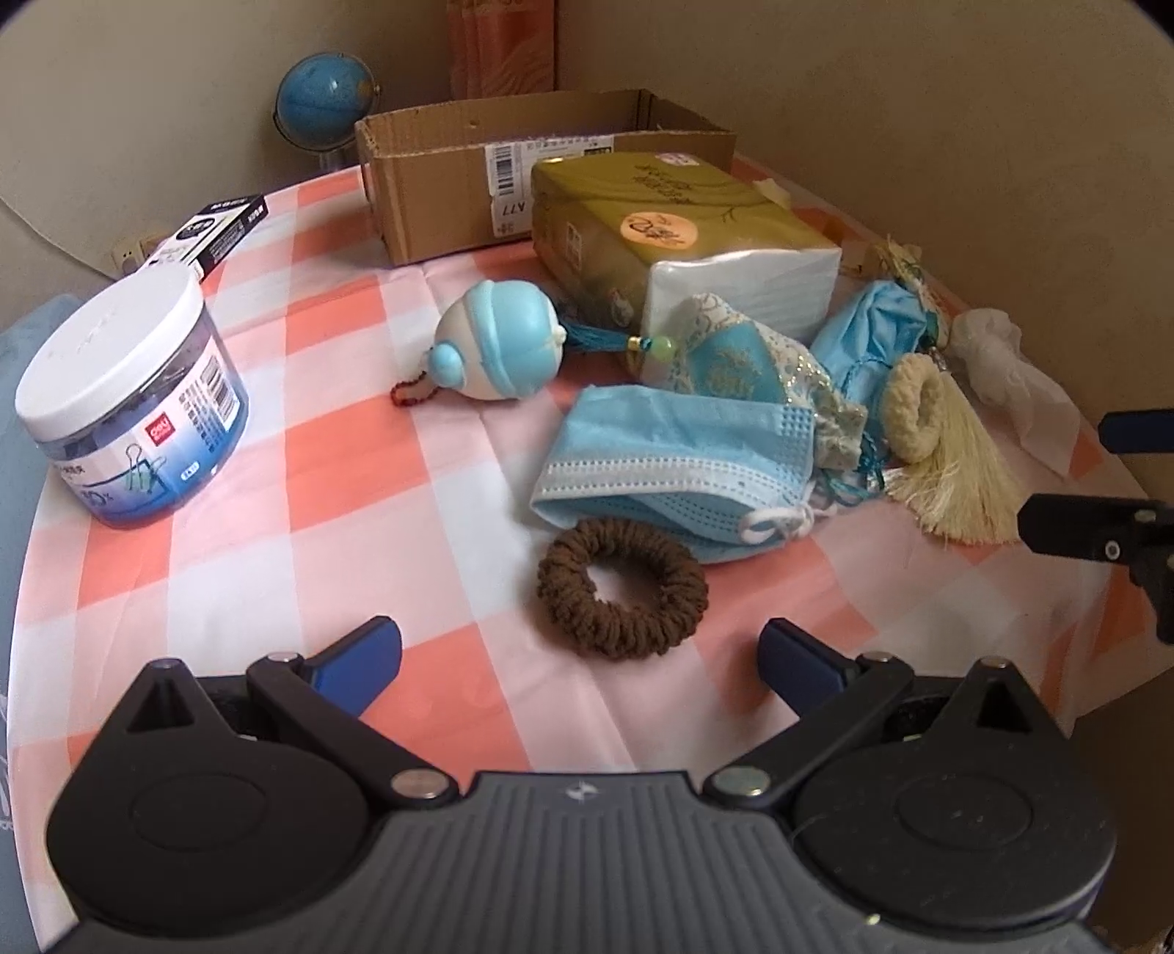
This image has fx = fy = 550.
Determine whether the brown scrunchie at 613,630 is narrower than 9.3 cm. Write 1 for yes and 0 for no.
1
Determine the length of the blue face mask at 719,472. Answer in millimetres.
Best guess, 83 mm.
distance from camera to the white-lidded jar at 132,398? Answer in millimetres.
Approximately 143 mm.
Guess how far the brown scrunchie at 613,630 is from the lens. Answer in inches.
About 5.5 in.
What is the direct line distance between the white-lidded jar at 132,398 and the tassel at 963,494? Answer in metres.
It comes to 0.315 m.
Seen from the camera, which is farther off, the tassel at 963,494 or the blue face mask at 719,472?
That would be the tassel.
